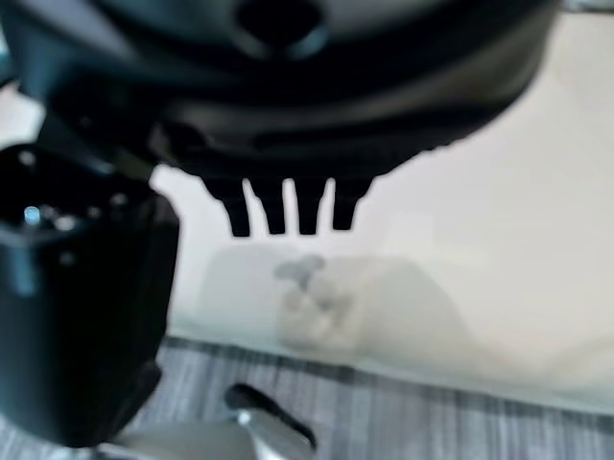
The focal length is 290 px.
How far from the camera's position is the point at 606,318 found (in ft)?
0.571

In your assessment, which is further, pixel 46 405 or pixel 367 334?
pixel 367 334

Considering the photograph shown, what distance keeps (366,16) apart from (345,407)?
0.612m

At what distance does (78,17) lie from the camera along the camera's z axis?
40mm

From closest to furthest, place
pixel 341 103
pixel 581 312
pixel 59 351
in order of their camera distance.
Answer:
pixel 341 103, pixel 59 351, pixel 581 312

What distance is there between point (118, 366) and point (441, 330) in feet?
0.627

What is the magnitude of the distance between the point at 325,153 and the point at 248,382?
62.4cm

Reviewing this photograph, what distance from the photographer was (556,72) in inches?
9.52

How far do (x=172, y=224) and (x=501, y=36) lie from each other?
85 mm

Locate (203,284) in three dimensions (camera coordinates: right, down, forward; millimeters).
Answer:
(-87, 37, 248)

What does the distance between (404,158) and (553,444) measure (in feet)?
2.181

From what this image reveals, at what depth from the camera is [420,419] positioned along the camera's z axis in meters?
0.514

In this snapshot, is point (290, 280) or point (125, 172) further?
point (290, 280)

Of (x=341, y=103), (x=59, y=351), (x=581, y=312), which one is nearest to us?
(x=341, y=103)

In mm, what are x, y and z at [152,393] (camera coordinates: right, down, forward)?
(-59, 58, 111)

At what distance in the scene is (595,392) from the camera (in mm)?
198

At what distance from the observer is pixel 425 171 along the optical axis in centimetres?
22.9

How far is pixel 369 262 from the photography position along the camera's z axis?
210mm

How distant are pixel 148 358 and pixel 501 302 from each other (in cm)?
20.2

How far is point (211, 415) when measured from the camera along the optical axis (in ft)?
1.895

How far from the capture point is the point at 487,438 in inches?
19.22

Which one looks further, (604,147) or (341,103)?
(604,147)

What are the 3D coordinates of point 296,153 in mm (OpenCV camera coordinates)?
(-2, -19, 63)
